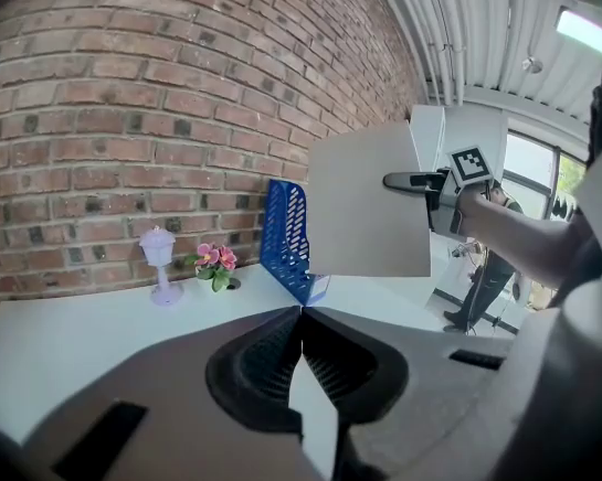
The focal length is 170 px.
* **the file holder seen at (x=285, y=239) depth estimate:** 0.488 m
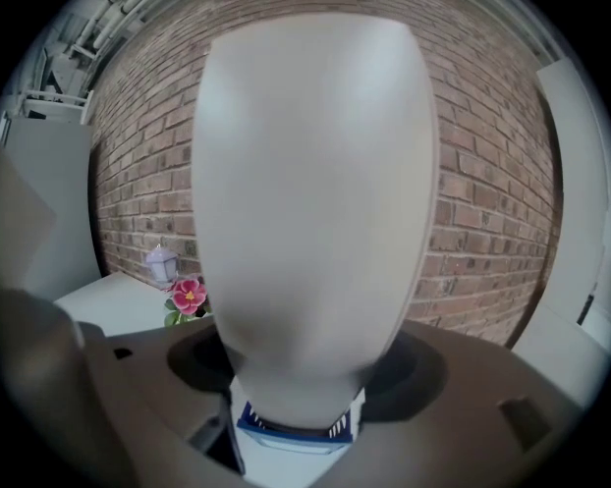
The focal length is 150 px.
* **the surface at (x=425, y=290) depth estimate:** 0.288 m
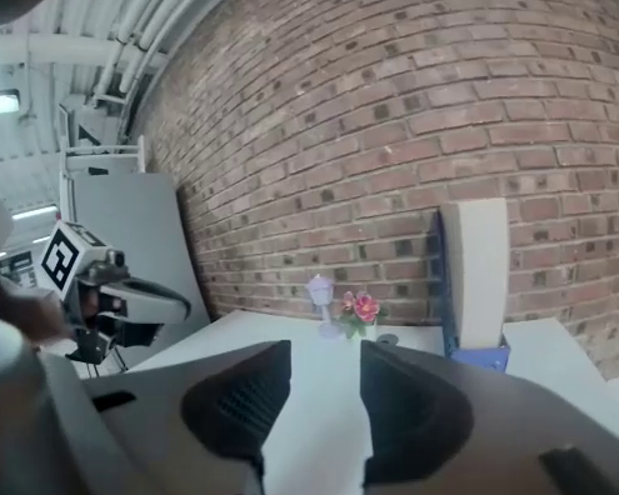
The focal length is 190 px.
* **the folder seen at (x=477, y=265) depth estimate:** 0.179 m
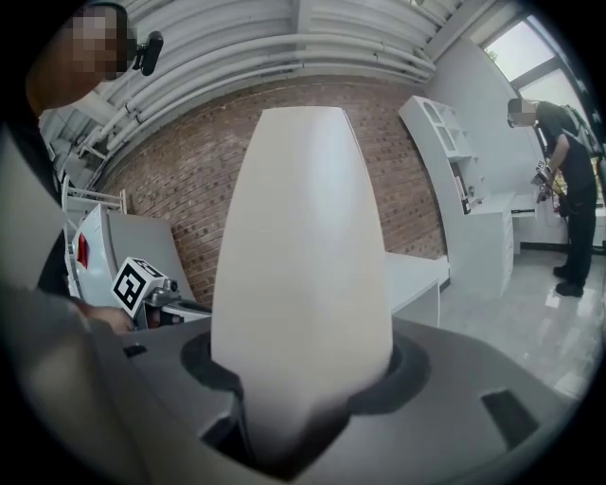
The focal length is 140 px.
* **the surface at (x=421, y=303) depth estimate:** 0.608 m
